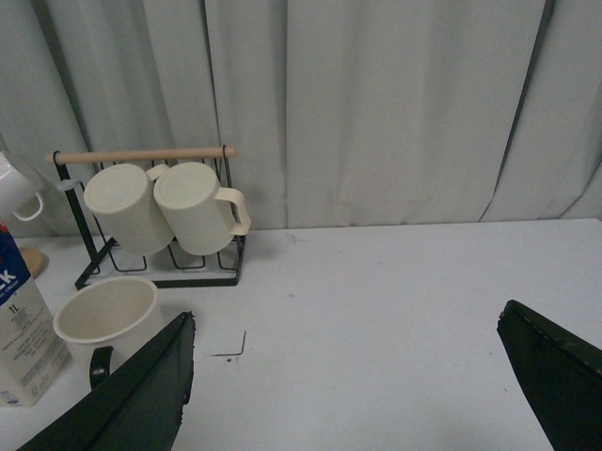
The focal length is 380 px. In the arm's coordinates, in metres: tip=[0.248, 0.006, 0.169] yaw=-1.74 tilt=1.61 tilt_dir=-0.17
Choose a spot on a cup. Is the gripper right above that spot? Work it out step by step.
Cup: at (106, 315)
Going straight down, the gripper lands: below the picture
Offset right in the picture ~ -0.227 m
Offset up in the picture ~ 0.236 m
Picture right, in the arm's axes = (cos(yaw), sin(yaw)) = (cos(-1.74), sin(-1.74)) = (-0.168, -0.986)
Picture up, in the arm's axes = (-sin(yaw), cos(yaw)) = (0.986, -0.168)
Move = offset right * picture right + offset up * picture up = -0.227 * (-0.168, -0.986) + 0.236 * (0.986, -0.168) = (0.271, 0.184) m
New position = tip + move = (0.248, 0.006) + (0.271, 0.184) = (0.519, 0.190) m
Distance to move = sqrt(0.271**2 + 0.184**2) = 0.328 m
Lined up (within 0.02 m)? 0.328 >= 0.02, so no
